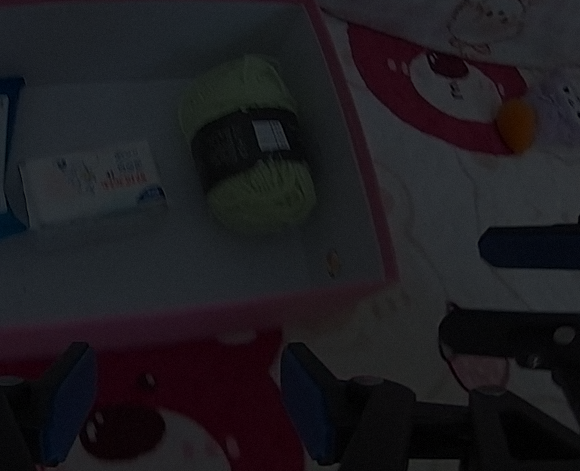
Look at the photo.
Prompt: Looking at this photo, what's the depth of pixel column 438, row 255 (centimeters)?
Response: 45.5cm

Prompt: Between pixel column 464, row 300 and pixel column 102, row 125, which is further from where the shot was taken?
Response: pixel column 464, row 300

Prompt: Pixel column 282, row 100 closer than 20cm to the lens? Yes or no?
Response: no

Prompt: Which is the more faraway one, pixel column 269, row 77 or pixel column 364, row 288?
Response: pixel column 269, row 77

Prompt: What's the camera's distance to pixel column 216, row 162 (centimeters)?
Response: 34.9cm

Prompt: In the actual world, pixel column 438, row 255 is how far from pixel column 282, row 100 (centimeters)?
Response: 18.6cm

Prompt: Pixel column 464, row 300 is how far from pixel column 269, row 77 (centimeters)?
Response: 23.6cm

